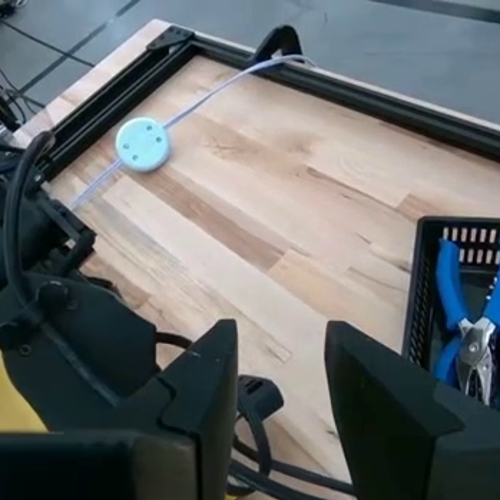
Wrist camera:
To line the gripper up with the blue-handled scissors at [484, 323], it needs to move 6.5 inches right.
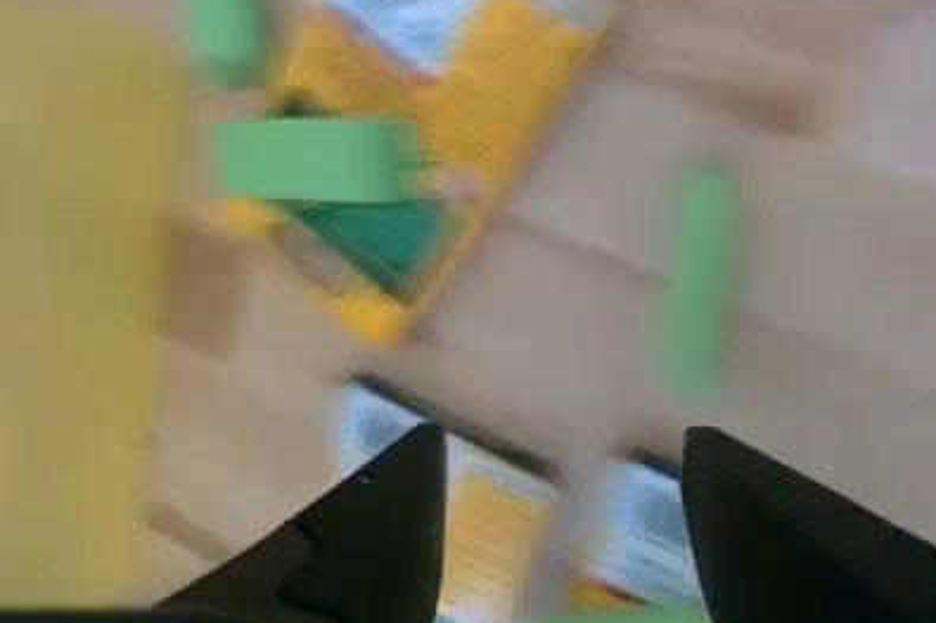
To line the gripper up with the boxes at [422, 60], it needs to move 1.1 inches left.
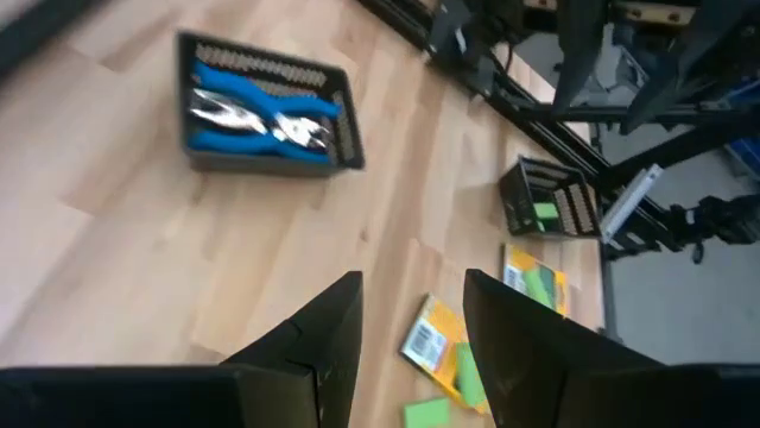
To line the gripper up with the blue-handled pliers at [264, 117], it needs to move 4.5 inches left.
